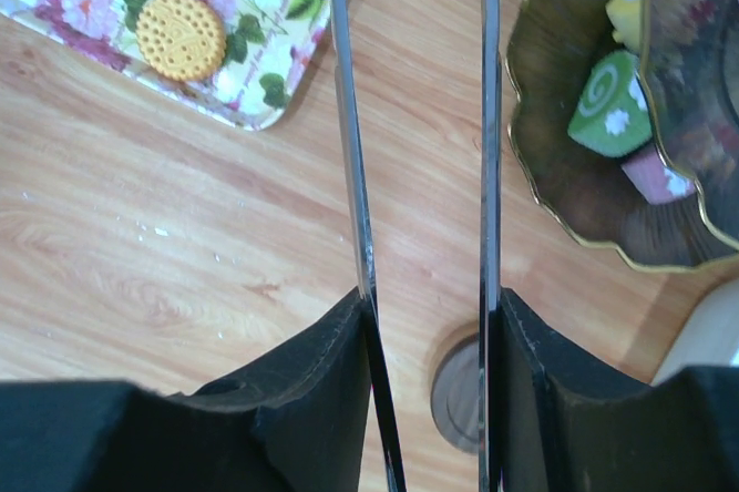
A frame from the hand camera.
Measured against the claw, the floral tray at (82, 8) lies left.
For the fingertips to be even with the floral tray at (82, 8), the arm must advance 19.7 cm.
